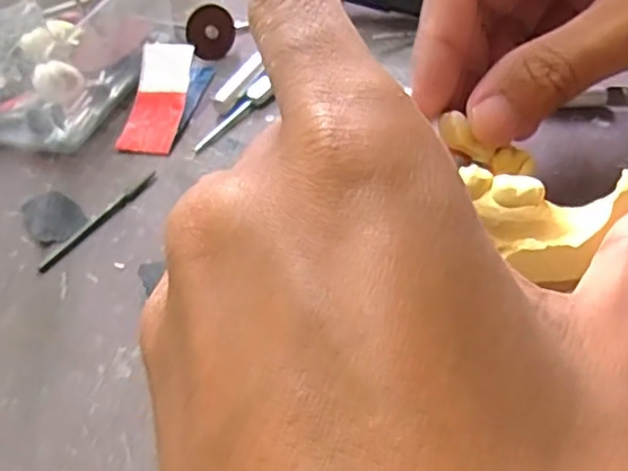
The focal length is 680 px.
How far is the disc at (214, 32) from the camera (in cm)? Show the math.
Edge pixels: (211, 4), (211, 61)
Physical span ≈ 2.4 cm
Span in the image = 61 - 4 = 57 px
Depth = focal length × physical span / span in the image = 680 × 2.4 / 57 = 28.6 cm
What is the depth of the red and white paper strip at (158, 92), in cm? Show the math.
Edge pixels: (174, 43), (141, 154)
Physical span ≈ 4.3 cm
Span in the image = √((174 - 141)² + (154 - 43)²) = 116 px
Depth = focal length × physical span / span in the image = 680 × 4.3 / 116 = 25.2 cm
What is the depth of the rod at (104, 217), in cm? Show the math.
Edge pixels: (37, 271), (155, 174)
Physical span ≈ 5.0 cm
Span in the image = √((155 - 37)² + (271 - 174)²) = 153 px
Depth = focal length × physical span / span in the image = 680 × 5.0 / 153 = 22.2 cm
